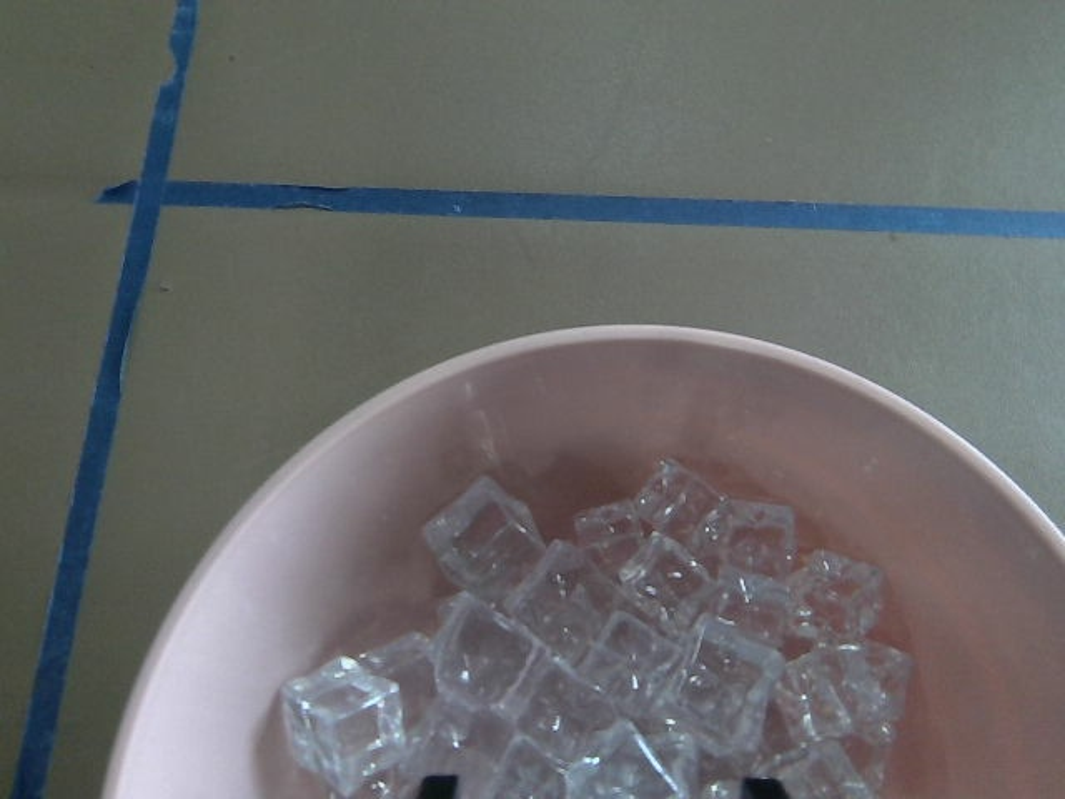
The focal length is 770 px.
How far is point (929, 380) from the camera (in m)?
0.260
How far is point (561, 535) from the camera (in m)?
0.221
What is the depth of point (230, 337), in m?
0.269
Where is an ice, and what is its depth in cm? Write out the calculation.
Pixel: (486, 541)
Endpoints: (448, 577), (521, 504)
Size in the image = √((521 − 448)² + (577 − 504)²) = 103 px
True size ≈ 2.8 cm
Depth = focal length × true size ÷ size in the image = 770 × 2.8 ÷ 103 = 20.9 cm
